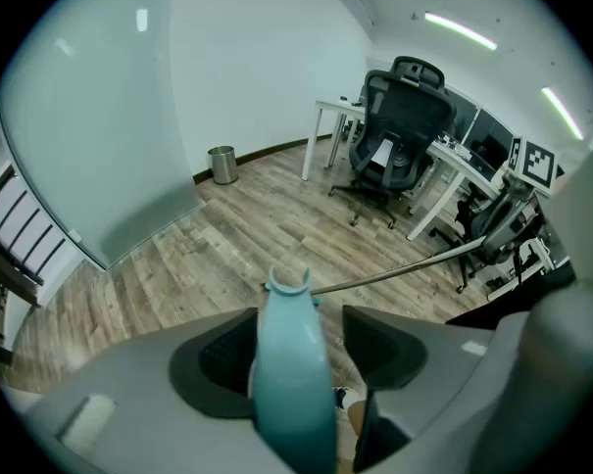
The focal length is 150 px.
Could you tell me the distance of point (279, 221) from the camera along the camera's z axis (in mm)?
1022

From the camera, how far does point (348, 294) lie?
2.452 feet

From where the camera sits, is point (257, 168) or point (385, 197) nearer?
point (385, 197)

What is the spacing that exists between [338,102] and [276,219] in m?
0.970

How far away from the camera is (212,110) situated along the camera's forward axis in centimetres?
89.4

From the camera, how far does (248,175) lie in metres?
1.369

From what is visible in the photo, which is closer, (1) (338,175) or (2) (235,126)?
(2) (235,126)

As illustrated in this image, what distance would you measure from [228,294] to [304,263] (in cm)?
43.6

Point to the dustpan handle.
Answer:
(289, 398)

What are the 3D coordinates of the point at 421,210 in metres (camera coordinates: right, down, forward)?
(1.551, -0.334, 1.476)

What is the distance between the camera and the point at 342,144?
8.152 ft

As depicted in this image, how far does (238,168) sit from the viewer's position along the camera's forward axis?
4.721 ft

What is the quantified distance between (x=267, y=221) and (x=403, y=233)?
1.165m

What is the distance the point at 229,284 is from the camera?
0.704 meters

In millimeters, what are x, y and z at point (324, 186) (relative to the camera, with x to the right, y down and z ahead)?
(282, -504, 1404)

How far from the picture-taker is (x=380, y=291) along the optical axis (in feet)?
2.542

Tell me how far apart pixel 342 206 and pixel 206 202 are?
3.750ft

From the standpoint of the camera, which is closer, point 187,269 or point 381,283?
point 187,269
